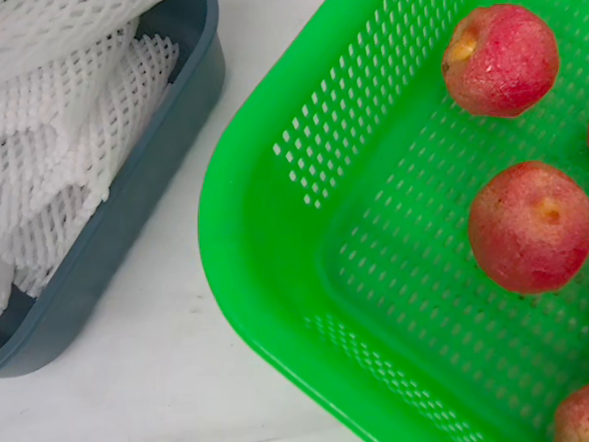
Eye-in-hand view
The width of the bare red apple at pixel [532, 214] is 58 mm.
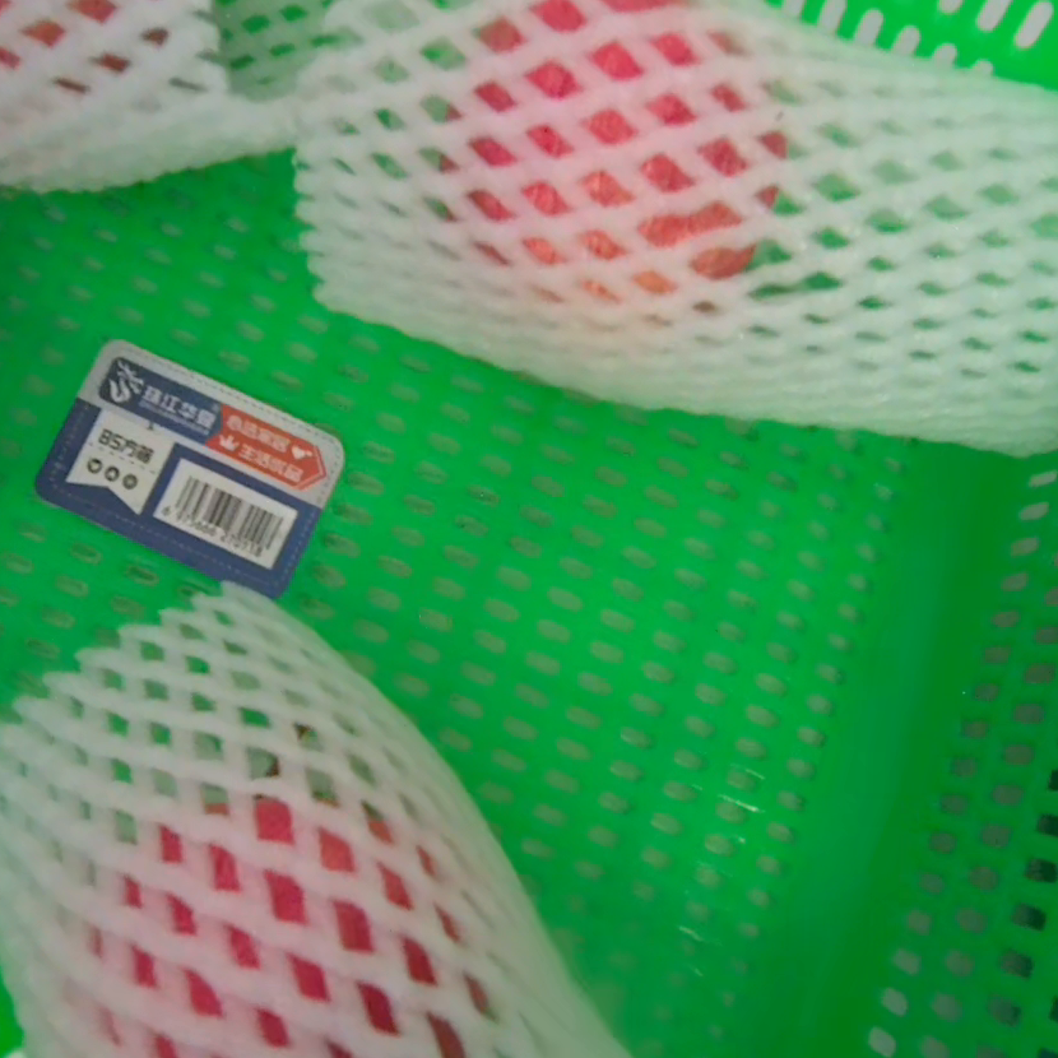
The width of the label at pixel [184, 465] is 34 mm.
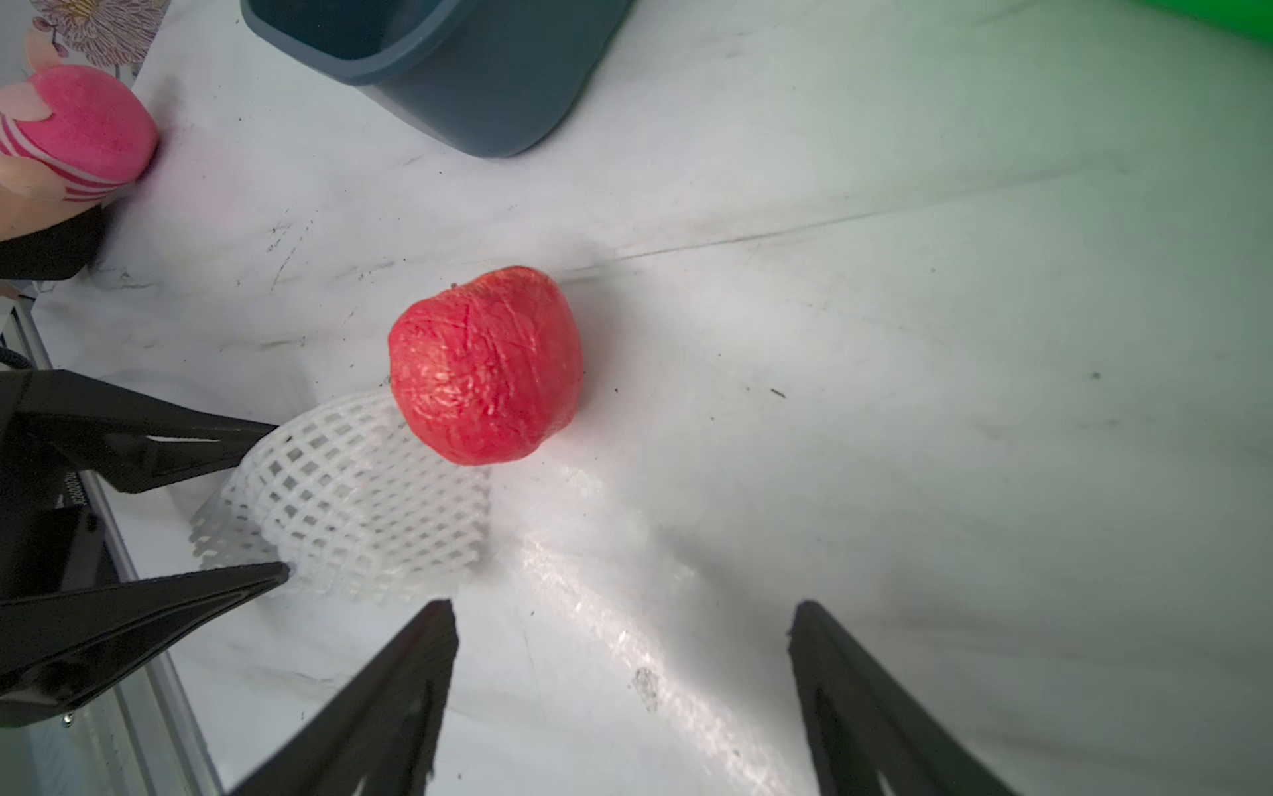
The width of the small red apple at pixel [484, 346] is 53 mm.
